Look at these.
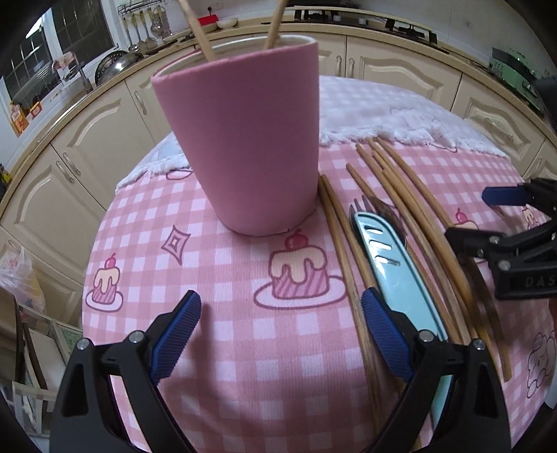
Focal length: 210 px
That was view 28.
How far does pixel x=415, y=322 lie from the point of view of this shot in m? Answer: The depth is 0.094 m.
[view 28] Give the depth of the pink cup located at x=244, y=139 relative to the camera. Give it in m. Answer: Approximately 0.079 m.
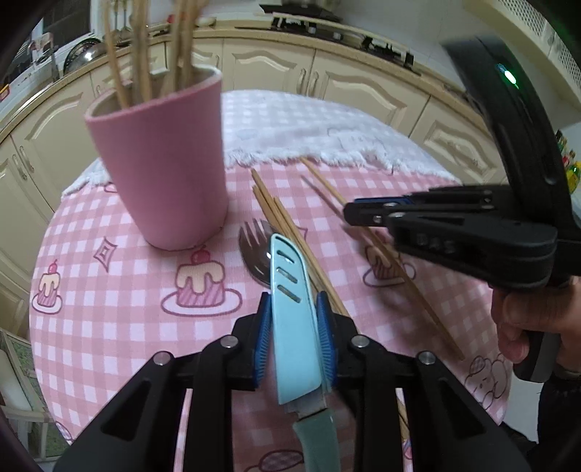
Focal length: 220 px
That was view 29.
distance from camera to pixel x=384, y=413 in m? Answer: 0.043 m, roughly.
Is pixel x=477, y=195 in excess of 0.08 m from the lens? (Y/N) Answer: Y
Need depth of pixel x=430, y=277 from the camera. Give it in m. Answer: I'd estimate 0.173 m.
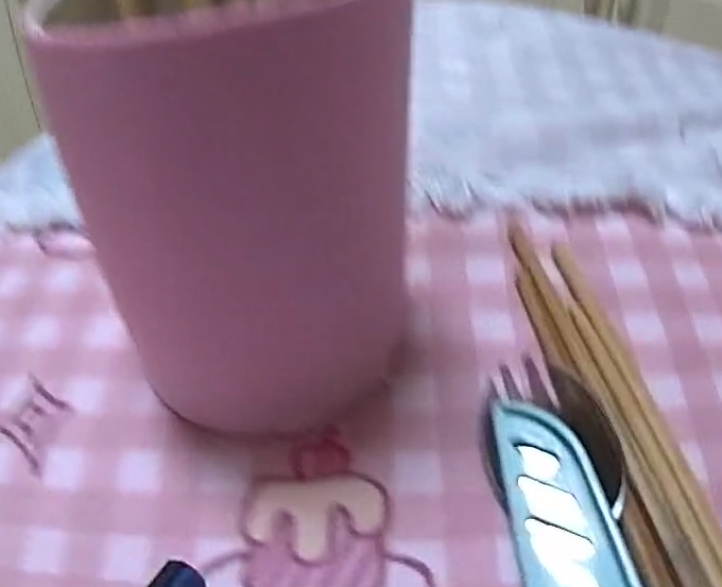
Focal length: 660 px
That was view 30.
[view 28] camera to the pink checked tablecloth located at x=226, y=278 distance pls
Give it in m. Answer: The pink checked tablecloth located at x=226, y=278 sits about 0.129 m away.
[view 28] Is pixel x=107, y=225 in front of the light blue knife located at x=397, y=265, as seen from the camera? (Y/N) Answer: N
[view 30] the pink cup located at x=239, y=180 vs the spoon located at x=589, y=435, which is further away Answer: The spoon is the more distant one.
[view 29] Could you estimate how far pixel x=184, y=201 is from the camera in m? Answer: 0.117 m from the camera.
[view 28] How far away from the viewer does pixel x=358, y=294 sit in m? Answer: Pixel x=358, y=294 sits about 0.116 m away.
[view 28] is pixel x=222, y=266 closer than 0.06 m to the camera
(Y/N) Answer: N
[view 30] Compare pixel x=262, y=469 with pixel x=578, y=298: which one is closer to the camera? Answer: It's pixel x=262, y=469.
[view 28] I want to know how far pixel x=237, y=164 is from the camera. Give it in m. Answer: It's roughly 0.090 m from the lens.
